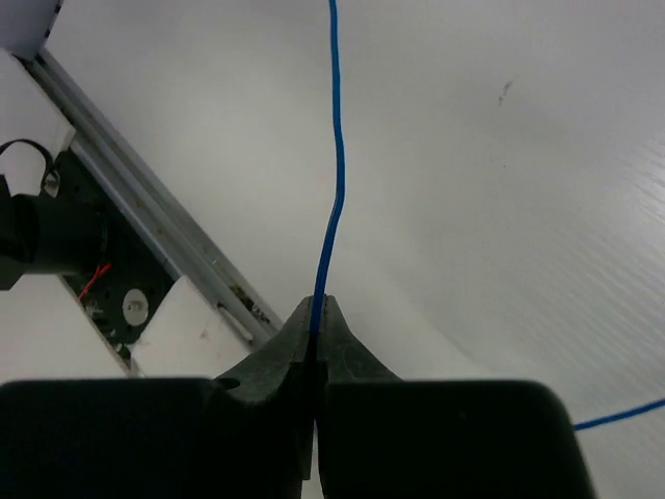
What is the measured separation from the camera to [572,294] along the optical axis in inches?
7.48

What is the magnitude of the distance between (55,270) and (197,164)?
0.469 ft

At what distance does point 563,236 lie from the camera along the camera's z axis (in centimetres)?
19.3

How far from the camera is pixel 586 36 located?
0.627ft

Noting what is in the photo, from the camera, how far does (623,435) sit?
0.586 feet

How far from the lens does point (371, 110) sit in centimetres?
24.2

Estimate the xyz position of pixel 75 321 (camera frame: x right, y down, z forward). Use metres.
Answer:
(-0.239, 0.064, 0.374)

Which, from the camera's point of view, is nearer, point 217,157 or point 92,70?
point 217,157

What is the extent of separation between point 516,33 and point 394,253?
0.421 feet

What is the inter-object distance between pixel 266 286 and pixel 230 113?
0.416 ft

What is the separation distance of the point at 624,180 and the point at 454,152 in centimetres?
7.8

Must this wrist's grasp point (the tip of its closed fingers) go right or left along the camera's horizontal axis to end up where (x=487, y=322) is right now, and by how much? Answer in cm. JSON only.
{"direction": "right", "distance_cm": 8.3}

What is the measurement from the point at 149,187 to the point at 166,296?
0.09 metres

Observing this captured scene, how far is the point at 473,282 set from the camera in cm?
21.1

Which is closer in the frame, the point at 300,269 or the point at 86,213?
the point at 300,269

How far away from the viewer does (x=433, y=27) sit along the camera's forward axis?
0.23 m

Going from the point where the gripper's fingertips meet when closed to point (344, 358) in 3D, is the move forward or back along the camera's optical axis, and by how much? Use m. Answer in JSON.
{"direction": "back", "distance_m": 0.061}

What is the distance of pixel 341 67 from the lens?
252 mm

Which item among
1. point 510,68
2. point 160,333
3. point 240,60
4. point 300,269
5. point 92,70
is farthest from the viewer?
point 92,70

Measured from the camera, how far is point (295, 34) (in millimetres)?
269

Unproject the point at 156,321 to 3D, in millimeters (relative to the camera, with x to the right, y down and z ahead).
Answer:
(-139, 54, 319)

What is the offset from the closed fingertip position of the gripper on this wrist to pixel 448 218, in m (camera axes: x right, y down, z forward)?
(0.066, -0.037, 0.069)

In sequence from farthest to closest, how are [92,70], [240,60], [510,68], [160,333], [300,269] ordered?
[92,70], [160,333], [240,60], [300,269], [510,68]

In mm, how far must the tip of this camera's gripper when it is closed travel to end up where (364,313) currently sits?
94

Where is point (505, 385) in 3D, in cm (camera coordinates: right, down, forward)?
(1.4, 1.1, 3.3)

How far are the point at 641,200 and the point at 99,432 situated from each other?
21.6 centimetres
